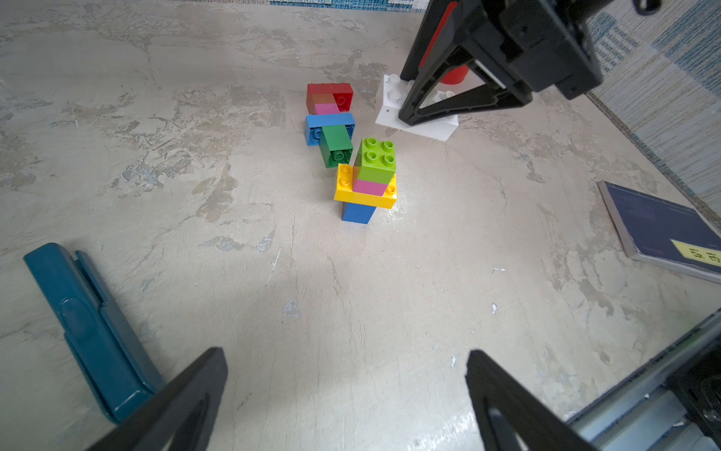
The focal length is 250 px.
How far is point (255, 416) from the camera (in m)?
0.20
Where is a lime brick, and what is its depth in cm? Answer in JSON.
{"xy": [374, 160], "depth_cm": 22.0}
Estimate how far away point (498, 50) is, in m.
0.12
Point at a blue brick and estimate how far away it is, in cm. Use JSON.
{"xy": [356, 213], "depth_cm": 28.4}
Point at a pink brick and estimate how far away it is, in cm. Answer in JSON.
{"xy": [324, 108], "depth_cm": 33.4}
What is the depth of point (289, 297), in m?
0.25
